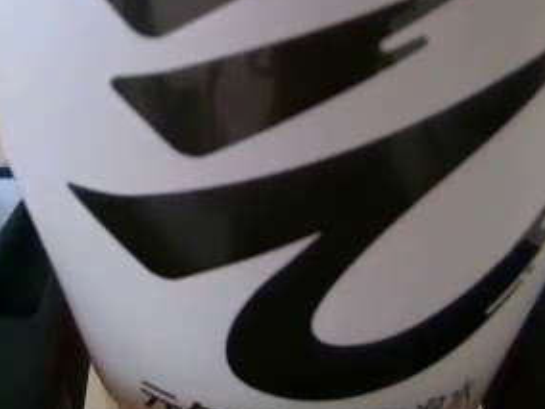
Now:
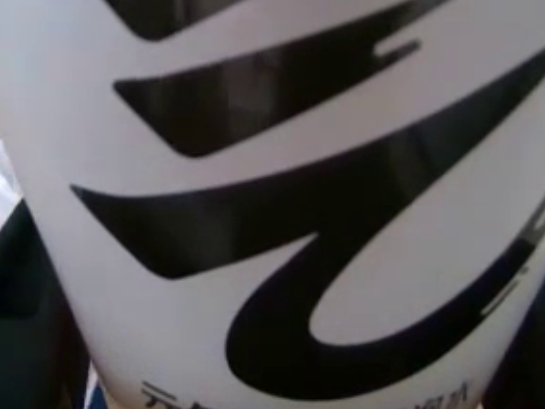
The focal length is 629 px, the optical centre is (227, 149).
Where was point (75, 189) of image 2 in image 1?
on the gripper
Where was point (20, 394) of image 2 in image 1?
on the gripper
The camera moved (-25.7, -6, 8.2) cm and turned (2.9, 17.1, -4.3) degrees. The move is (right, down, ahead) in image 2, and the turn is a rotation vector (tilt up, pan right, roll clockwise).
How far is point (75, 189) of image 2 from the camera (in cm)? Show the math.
Same point in image 1: it moves with the camera, so can't triangulate
Depth ~ 6.0 cm
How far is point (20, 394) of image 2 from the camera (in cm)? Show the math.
Same point in image 1: it moves with the camera, so can't triangulate
Depth ~ 6.9 cm
